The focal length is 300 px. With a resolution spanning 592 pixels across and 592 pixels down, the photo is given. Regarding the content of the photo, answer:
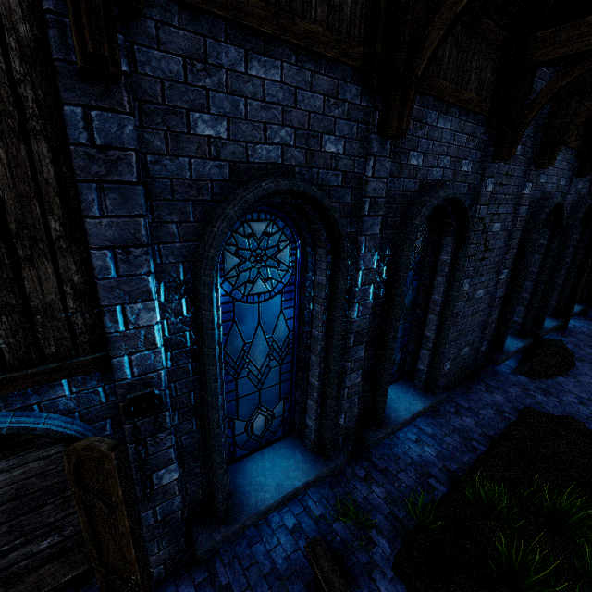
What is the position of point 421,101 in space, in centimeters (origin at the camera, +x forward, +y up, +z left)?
(395, 260, -167)

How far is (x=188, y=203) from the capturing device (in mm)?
2656

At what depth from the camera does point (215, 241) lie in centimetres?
262

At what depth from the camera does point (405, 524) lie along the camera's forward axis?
14.5 feet

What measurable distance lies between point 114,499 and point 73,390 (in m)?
0.99

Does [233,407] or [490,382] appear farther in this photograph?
[490,382]

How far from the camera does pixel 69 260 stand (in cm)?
235

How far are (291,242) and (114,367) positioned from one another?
2420 millimetres

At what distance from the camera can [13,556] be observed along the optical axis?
386cm

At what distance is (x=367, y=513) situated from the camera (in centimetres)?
455

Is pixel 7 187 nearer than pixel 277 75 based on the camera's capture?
Yes

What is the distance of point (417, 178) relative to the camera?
437 cm

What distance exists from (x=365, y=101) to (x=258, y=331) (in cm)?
310

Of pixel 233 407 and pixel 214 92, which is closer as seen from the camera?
pixel 214 92

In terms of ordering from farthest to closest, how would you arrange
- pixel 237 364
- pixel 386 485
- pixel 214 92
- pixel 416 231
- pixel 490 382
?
pixel 490 382 > pixel 386 485 > pixel 416 231 > pixel 237 364 > pixel 214 92

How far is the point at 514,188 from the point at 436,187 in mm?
2941

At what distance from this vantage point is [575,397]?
748 centimetres

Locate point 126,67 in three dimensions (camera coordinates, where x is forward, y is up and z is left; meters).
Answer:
(2.10, 1.63, 1.21)

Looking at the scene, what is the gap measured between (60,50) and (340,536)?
5925mm

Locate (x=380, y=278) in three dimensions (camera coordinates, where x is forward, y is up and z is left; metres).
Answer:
(4.56, 0.26, -1.30)

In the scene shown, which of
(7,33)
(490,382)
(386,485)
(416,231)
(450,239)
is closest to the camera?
(7,33)

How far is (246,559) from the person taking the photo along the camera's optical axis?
3928mm

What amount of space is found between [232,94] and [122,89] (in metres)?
0.89
